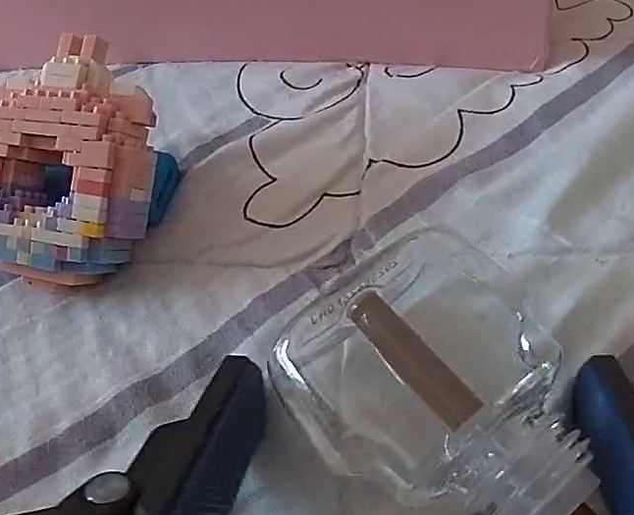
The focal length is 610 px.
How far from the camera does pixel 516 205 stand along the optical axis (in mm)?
141

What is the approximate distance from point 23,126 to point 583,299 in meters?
0.14

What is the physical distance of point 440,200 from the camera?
0.15 m

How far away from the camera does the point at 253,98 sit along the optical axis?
185 millimetres

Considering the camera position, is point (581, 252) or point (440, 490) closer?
point (440, 490)

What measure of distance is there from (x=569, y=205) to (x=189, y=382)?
0.321ft

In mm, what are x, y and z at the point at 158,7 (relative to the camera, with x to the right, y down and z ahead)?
(-57, -85, 192)

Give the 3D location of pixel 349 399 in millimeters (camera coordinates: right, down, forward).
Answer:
(6, 28, 116)

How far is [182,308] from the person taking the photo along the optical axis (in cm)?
14.1

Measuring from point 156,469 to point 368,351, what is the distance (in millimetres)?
51

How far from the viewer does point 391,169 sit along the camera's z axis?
0.16 meters

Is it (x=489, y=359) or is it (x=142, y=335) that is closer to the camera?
(x=489, y=359)

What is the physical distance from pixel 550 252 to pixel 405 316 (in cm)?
3.7

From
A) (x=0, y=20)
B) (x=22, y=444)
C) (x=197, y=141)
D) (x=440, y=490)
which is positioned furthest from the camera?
(x=0, y=20)

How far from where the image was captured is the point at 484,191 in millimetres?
146

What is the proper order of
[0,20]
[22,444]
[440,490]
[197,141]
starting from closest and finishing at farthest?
[440,490] < [22,444] < [197,141] < [0,20]

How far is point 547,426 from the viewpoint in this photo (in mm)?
95

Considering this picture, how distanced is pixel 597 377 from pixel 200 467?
0.07 metres

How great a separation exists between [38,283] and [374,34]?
12.5cm

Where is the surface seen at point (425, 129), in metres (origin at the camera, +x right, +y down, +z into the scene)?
(0.030, -0.035, 0.164)

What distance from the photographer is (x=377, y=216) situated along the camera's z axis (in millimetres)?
148

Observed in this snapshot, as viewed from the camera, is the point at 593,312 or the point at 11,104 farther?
the point at 11,104

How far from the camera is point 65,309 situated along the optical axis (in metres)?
0.15
